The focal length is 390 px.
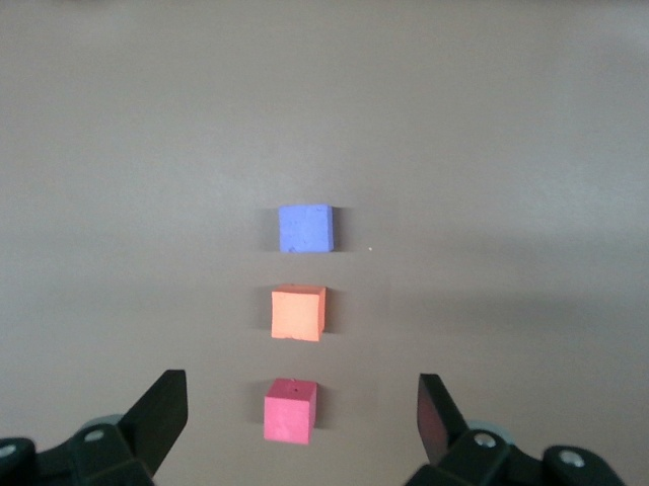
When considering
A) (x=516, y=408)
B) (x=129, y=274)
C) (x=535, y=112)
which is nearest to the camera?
(x=535, y=112)

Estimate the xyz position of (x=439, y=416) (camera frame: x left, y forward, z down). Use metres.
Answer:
(-0.034, 0.120, 0.052)

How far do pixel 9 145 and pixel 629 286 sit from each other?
893mm

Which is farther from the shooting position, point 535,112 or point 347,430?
point 347,430

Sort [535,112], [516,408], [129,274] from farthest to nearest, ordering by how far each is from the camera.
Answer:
[129,274], [516,408], [535,112]

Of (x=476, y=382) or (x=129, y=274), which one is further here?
(x=129, y=274)

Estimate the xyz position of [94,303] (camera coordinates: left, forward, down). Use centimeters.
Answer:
(35.3, 59.1, 8.5)

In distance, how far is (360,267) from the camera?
540mm

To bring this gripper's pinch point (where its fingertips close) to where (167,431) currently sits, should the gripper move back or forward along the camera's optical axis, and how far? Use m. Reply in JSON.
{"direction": "back", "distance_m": 0.029}

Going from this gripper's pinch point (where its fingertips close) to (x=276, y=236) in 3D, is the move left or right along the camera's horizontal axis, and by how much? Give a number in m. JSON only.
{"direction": "left", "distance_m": 0.061}

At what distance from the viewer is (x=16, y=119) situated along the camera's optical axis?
1.906 feet

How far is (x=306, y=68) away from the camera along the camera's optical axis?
52.6 cm

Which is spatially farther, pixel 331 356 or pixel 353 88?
pixel 331 356

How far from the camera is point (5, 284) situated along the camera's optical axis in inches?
23.83

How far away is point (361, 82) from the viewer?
52.0cm

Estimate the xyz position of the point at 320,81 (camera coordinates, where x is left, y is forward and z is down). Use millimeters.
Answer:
(9, 525, -223)

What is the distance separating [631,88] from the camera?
1.583ft

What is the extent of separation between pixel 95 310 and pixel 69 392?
14.2 centimetres

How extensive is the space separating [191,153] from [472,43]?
40.3 centimetres

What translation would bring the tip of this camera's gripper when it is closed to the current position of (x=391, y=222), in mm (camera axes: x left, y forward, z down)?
(-97, 366, -96)

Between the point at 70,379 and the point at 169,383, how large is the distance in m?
0.602

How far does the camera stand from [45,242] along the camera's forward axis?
1.942ft

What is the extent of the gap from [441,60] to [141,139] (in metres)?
0.428

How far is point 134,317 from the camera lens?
1.920ft

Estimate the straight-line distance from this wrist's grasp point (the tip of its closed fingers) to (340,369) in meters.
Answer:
0.407

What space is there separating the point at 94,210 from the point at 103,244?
53 mm

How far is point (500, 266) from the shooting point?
0.518 m
